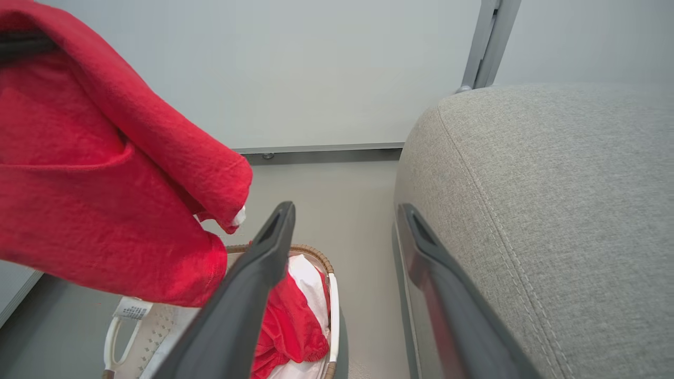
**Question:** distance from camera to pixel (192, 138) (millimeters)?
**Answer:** ~204 mm

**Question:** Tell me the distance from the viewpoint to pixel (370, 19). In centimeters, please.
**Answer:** ~54 cm

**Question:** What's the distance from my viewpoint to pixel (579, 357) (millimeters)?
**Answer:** ~142 mm

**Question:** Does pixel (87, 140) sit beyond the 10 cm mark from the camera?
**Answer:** Yes

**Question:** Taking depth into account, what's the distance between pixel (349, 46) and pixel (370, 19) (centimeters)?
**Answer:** ~7 cm

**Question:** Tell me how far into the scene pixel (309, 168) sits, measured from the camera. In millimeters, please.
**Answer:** ~810 mm

